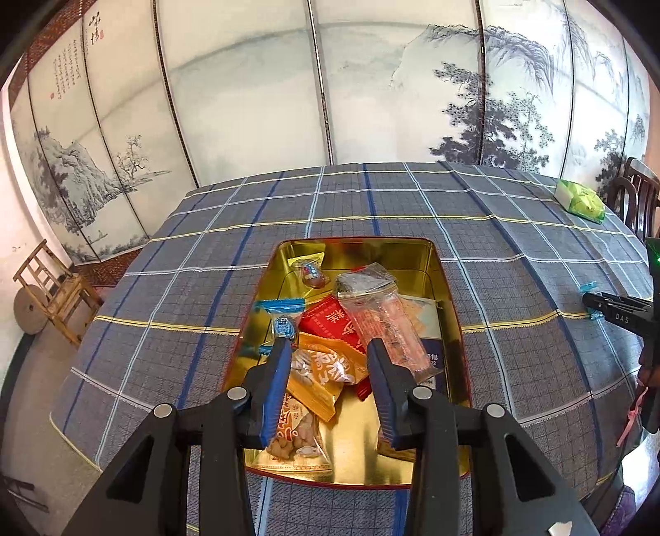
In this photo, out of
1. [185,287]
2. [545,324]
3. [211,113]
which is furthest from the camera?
[211,113]

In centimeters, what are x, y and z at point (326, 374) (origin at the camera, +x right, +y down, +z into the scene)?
(-0.1, 7.0, 18.1)

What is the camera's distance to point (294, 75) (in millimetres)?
545

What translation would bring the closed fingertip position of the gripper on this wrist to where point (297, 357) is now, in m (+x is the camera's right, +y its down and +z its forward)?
(-0.024, 0.026, 0.063)

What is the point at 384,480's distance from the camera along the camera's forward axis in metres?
0.143

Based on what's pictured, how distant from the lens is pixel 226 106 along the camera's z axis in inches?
23.79

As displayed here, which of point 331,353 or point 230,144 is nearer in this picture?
point 331,353

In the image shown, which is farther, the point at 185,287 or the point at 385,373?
the point at 185,287

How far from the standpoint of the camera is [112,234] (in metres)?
1.006

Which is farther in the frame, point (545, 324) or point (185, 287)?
point (185, 287)

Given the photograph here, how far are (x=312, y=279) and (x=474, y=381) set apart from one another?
0.193 m

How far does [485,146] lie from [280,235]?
73.4 centimetres

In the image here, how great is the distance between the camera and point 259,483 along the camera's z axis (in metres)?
0.148

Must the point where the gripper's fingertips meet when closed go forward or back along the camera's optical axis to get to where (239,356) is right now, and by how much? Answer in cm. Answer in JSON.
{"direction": "forward", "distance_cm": 6.1}

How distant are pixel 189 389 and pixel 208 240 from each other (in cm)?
27.8

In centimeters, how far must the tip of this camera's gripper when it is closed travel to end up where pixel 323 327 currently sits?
10.8

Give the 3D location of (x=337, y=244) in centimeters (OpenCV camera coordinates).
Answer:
(1.0, -4.0, 28.3)

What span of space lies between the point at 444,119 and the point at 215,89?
70.6 cm

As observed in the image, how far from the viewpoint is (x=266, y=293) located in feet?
0.815

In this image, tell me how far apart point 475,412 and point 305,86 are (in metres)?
0.792

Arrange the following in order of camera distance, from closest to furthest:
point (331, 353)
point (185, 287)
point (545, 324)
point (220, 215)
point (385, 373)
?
1. point (385, 373)
2. point (331, 353)
3. point (545, 324)
4. point (185, 287)
5. point (220, 215)

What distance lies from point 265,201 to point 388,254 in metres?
0.314

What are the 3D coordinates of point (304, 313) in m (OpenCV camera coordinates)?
(-0.025, 0.033, 0.258)

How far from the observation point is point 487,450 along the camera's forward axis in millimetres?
47

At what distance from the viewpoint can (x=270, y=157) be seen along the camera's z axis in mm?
735

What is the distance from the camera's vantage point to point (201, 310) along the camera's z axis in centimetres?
29.0

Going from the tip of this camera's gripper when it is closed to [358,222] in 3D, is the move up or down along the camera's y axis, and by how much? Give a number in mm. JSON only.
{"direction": "up", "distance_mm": 126}
